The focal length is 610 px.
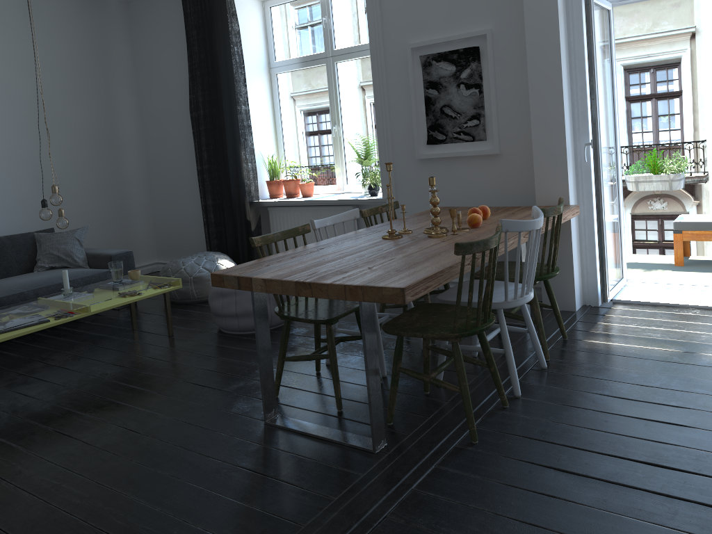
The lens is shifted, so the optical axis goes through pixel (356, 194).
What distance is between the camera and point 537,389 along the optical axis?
291cm

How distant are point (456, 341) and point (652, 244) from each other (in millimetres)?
10602

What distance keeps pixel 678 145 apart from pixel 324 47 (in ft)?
25.0

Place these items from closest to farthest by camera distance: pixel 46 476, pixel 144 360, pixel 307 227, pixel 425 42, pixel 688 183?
pixel 46 476 < pixel 307 227 < pixel 144 360 < pixel 425 42 < pixel 688 183

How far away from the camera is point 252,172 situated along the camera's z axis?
5712 millimetres

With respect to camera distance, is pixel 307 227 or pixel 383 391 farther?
pixel 307 227

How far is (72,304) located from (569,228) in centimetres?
889

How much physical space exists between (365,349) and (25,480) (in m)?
1.48

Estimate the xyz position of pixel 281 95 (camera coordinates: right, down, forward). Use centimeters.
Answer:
(-76, -100, 621)

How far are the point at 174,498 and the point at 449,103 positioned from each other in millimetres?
3276

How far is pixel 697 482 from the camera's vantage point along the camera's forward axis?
6.79ft

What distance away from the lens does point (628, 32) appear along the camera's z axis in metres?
11.4

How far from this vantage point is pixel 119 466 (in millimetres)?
2529

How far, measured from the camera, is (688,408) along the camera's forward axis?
2.60m

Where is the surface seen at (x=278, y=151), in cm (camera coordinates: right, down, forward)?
(-80, -44, 632)

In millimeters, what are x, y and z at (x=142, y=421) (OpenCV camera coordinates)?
(-1023, 1093, 2940)

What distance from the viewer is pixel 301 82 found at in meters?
6.04

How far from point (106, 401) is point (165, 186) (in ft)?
12.2

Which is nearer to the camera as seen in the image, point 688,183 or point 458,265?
point 458,265

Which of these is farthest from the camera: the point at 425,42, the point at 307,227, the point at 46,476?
the point at 425,42

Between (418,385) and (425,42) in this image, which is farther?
(425,42)

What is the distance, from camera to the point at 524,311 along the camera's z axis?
313 centimetres

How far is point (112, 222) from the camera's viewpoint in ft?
21.2
